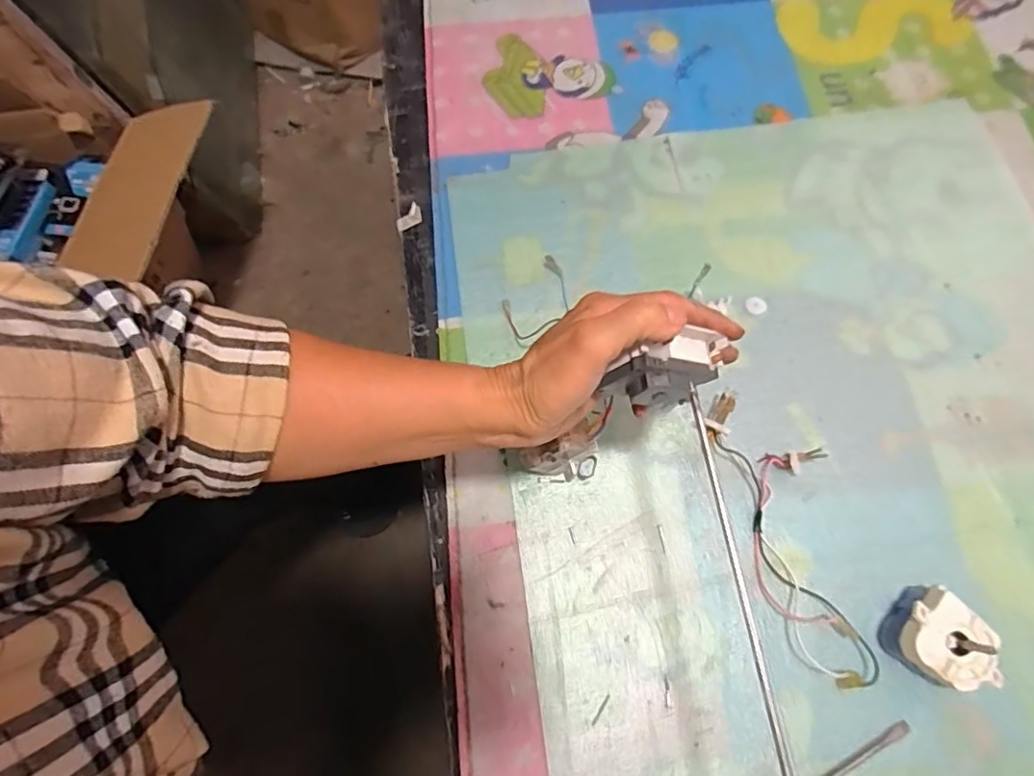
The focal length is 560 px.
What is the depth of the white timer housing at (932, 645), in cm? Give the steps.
Endpoints: (892, 604), (1004, 682)
Actual size ≈ 10.4 cm
Size in the image = √((1004 − 892)² + (682 − 604)²) = 136 px
Depth = focal length × actual size ÷ size in the image = 560 × 10.4 ÷ 136 = 42.8 cm
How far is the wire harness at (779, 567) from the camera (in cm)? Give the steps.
Endpoints: (730, 392), (824, 674)
Actual size ≈ 24.9 cm
Size in the image = √((824 − 730)² + (674 − 392)²) = 297 px
Depth = focal length × actual size ÷ size in the image = 560 × 24.9 ÷ 297 = 46.9 cm
